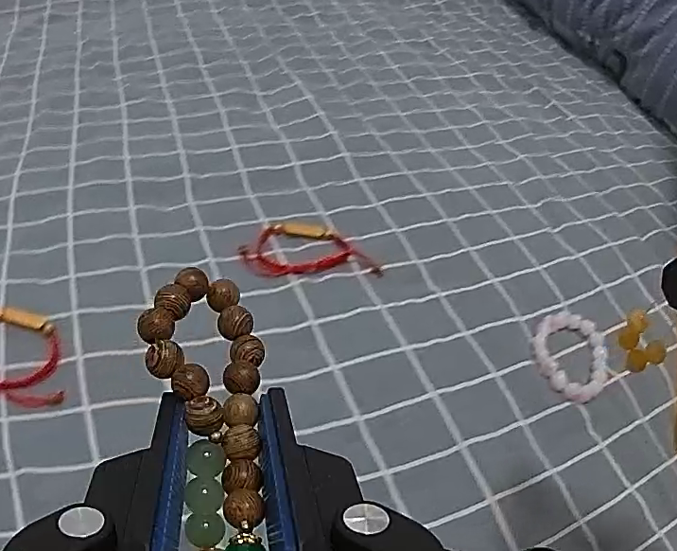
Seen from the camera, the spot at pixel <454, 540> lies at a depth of 11.1 inches.
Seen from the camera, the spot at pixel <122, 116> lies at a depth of 21.1 inches.
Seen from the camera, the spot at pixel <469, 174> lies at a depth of 21.4 inches.
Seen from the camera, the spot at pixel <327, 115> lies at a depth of 23.2 inches.
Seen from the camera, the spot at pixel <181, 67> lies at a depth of 24.8 inches.
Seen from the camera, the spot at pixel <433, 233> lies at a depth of 18.2 inches.
